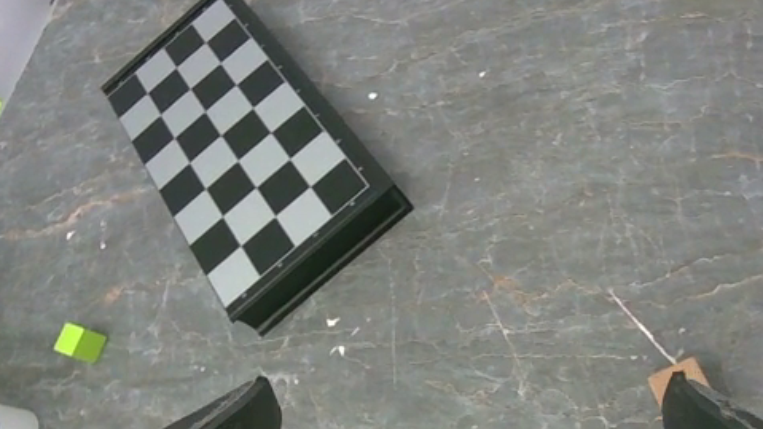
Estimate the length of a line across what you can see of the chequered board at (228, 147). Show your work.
Actual size ≈ 15.4 cm
Endpoints: (164, 200), (308, 84)
Size in pixels = √((308 - 164)² + (200 - 84)²) = 185 px
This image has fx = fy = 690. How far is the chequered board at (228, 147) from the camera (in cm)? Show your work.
Distance from the camera = focal length · actual size / size in pixels = 690 · 15.4 / 185 = 57.4 cm
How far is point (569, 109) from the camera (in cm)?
52.1
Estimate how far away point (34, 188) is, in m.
0.690
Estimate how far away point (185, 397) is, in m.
0.547
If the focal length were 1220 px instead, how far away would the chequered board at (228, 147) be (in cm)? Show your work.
Distance from the camera = focal length · actual size / size in pixels = 1220 · 15.4 / 185 = 101.6 cm
